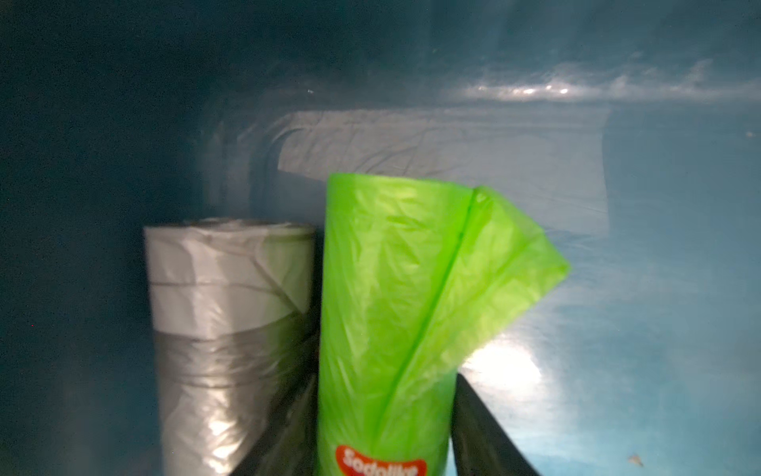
Query: Counting items across the picture from one side, which side, right or left, should you count from for the grey roll @ (228, 270) to be counted before the bright green roll @ (440, 261)?
Result: left
Query: Which of the bright green roll @ (440, 261) or the grey roll @ (228, 270) could be slid right, as the camera sees it, without getting any closer to the other?
Result: the bright green roll
